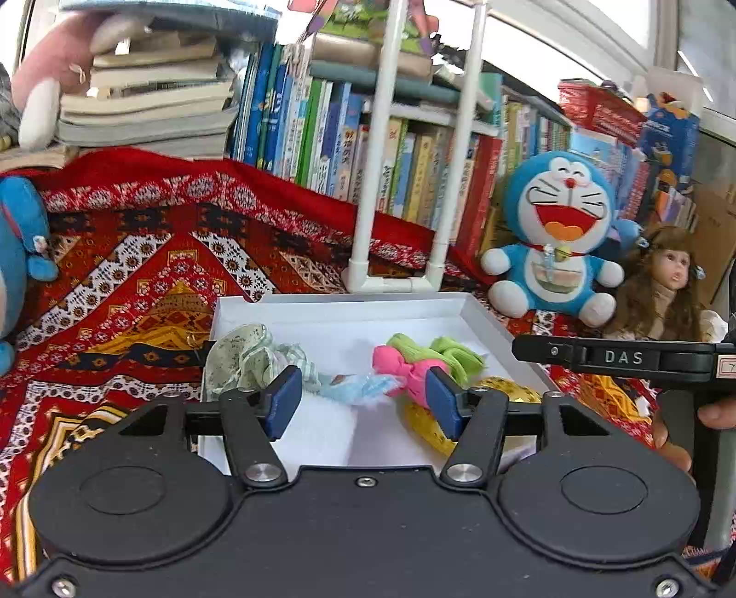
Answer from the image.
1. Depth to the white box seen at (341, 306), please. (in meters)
The depth is 0.372 m.
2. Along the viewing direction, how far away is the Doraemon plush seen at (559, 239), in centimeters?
It's 41.0 cm away.
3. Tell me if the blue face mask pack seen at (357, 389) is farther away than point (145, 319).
no
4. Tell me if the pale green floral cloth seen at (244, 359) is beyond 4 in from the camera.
yes
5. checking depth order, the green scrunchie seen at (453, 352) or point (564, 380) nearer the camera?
The green scrunchie seen at (453, 352) is the nearer one.
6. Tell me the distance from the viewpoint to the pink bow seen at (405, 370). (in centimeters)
It's about 24.5 cm away.
